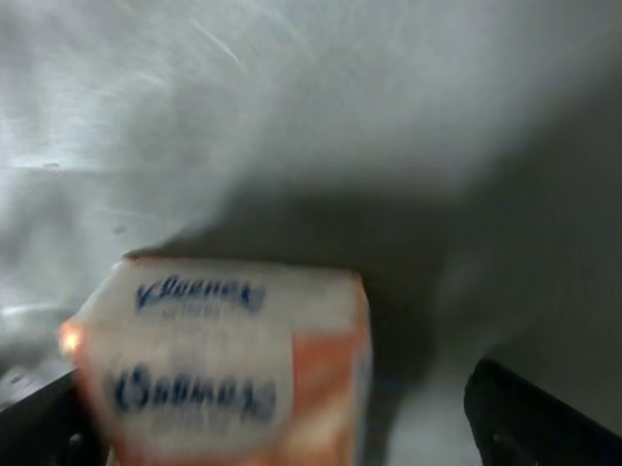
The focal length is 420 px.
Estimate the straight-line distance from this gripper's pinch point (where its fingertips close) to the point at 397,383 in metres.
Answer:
0.027

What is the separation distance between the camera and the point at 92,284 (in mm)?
93

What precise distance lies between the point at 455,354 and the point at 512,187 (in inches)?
1.56

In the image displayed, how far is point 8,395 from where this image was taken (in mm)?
108

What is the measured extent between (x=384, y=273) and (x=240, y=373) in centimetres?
3.6

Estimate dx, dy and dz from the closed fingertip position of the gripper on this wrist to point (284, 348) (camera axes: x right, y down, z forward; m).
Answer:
(0.002, -0.015, -0.025)

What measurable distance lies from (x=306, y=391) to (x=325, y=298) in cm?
1.7

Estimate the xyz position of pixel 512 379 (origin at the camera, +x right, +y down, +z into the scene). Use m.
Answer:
(0.038, 0.028, 0.081)

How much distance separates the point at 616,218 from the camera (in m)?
0.079

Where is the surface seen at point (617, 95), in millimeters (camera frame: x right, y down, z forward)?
(49, -22, 70)

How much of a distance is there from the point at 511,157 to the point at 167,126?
0.062 m

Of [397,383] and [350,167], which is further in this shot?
[397,383]

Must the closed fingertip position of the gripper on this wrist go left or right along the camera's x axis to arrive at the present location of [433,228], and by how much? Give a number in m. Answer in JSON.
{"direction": "right", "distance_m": 0.029}

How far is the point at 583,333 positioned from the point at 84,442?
0.104 meters

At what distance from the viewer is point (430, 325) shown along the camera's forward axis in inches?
3.65

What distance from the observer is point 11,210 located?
0.086 m

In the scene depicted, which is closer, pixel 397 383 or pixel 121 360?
pixel 121 360

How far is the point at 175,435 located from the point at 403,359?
5.2cm

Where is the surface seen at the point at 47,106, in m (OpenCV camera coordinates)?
(-0.050, -0.024, 0.076)

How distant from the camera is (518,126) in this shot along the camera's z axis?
0.073 meters

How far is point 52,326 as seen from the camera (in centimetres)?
9.8

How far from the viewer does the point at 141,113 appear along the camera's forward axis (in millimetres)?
76

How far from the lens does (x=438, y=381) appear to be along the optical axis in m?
0.098
